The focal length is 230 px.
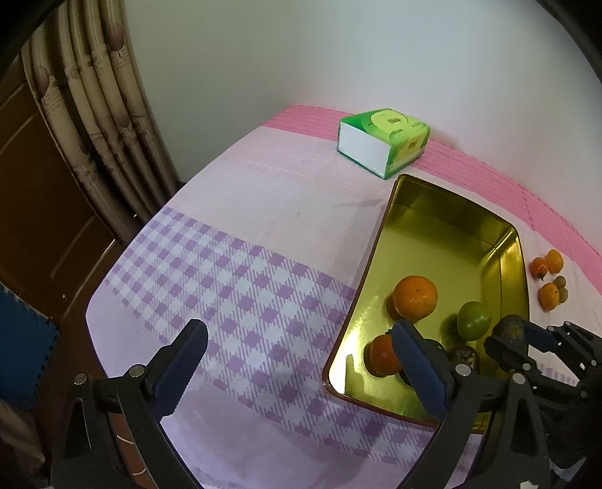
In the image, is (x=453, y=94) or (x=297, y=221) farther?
(x=453, y=94)

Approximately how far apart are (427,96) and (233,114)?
52.1 centimetres

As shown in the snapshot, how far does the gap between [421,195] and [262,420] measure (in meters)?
0.282

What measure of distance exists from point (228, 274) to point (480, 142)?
52.0 cm

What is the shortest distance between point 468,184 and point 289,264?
13.21 inches

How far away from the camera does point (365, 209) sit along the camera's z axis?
0.268m

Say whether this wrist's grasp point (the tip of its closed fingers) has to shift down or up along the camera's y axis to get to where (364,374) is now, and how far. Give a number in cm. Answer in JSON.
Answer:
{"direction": "down", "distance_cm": 6.2}

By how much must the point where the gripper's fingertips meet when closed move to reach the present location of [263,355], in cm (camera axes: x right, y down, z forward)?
(-3.0, 4.8, 4.8)

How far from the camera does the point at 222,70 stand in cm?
45.4

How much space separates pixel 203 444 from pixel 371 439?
0.138 metres

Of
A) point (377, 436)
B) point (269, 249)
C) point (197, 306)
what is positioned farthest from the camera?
point (269, 249)

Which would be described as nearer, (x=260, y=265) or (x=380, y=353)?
(x=380, y=353)

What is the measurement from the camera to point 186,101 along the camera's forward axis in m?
0.584

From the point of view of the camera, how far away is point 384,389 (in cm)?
15.8

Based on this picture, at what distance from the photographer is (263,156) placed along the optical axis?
33.9 centimetres

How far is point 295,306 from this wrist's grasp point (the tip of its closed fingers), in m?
0.072

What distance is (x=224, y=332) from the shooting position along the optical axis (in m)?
0.190

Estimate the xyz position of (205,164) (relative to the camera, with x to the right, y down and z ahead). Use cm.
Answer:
(-37.8, -36.2, 82.0)

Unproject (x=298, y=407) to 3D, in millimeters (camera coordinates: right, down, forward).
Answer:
(-1, 119, 154)

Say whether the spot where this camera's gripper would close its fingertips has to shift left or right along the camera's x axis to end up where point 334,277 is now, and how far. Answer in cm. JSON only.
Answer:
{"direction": "right", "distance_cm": 3.3}

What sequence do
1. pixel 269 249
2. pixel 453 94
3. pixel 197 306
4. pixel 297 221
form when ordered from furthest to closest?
1. pixel 453 94
2. pixel 297 221
3. pixel 269 249
4. pixel 197 306

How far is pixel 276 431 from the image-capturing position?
14.2 cm

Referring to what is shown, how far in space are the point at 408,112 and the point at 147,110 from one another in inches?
37.26

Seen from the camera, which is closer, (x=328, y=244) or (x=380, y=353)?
(x=380, y=353)

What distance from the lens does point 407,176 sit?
0.233 metres

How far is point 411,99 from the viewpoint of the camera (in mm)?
346

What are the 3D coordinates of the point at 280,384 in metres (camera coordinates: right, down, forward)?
(-0.015, 0.103, 0.165)
